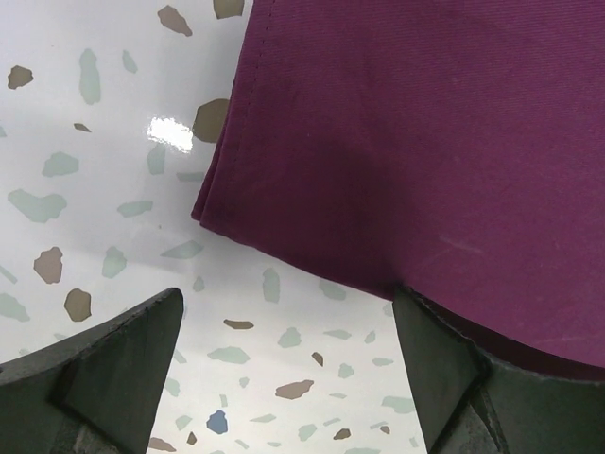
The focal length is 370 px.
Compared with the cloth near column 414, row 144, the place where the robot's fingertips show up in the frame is lower.
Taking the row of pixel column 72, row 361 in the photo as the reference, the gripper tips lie above it.
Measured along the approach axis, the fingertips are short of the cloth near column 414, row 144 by 1.2 inches.
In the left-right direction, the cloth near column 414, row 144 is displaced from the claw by 1.8 inches to the right.
